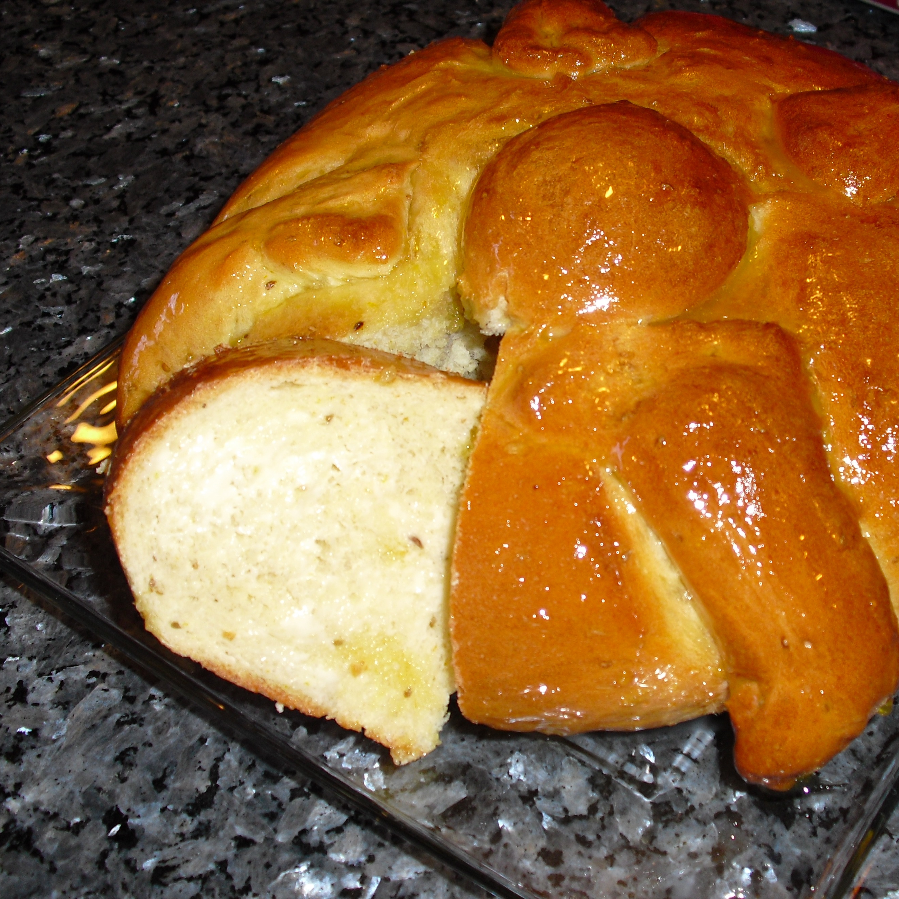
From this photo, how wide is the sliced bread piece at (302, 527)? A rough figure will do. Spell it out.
nine centimetres
